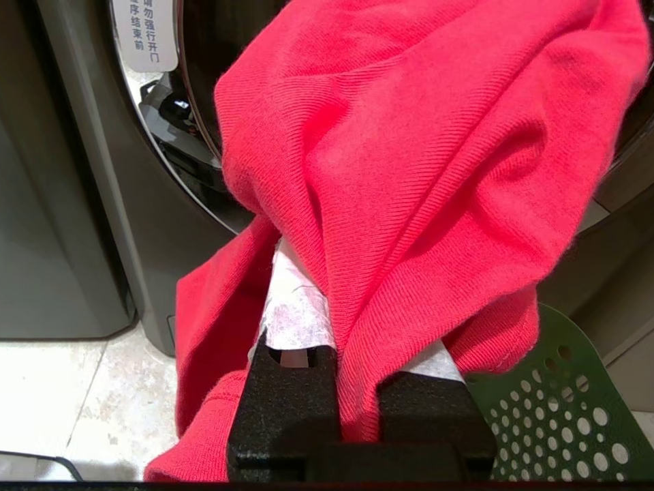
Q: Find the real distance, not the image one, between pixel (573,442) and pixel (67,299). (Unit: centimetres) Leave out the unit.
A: 70.3
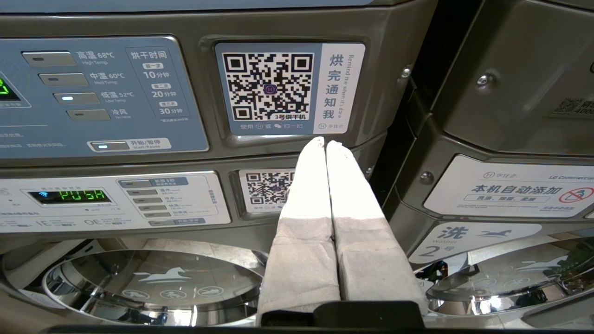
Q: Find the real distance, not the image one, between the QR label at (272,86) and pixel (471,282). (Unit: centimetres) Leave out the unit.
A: 67.4
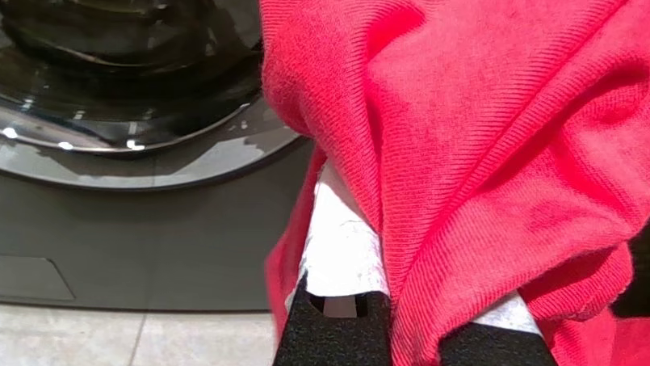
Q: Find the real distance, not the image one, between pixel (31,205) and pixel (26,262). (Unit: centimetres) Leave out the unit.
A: 13.0
